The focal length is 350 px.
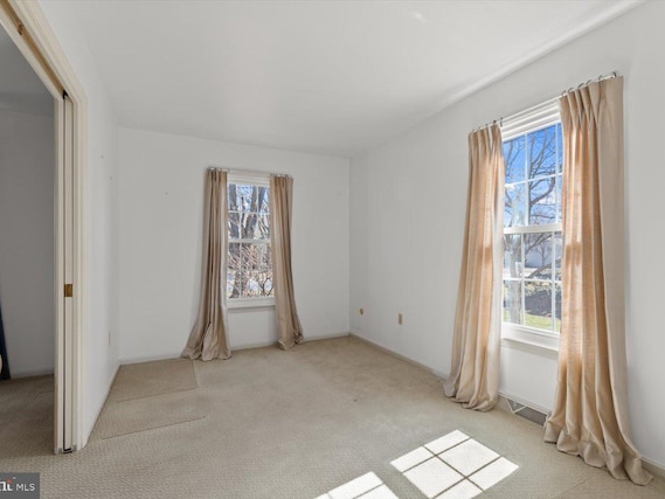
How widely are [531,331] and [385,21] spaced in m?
2.33

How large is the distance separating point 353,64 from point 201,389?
2966 millimetres

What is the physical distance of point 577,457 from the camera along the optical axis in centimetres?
200

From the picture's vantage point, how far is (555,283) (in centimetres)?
242

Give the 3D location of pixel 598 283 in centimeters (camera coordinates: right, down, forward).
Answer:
(156, 20, 202)

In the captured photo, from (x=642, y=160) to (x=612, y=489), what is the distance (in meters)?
1.73

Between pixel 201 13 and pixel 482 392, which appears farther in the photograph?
pixel 482 392

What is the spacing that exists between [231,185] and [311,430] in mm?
3121

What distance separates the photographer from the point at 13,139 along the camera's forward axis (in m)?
3.35

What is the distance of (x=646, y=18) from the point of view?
1.87 meters

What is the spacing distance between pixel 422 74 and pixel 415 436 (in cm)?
262

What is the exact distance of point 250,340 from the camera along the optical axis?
438cm

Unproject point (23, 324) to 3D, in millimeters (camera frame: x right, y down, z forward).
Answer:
(-3044, 739, 3410)

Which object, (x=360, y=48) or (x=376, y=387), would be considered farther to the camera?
(x=376, y=387)

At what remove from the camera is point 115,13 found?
2013 millimetres

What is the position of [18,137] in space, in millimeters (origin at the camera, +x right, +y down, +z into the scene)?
(-3066, -1093, 3371)

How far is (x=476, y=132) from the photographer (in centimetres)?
287

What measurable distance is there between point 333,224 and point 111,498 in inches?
148

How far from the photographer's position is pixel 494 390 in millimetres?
2640

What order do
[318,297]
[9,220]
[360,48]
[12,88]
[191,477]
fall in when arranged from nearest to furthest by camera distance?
[191,477] → [360,48] → [12,88] → [9,220] → [318,297]

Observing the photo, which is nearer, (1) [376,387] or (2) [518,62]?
(2) [518,62]

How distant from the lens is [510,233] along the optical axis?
8.94 feet

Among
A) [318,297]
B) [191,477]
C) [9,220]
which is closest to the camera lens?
[191,477]
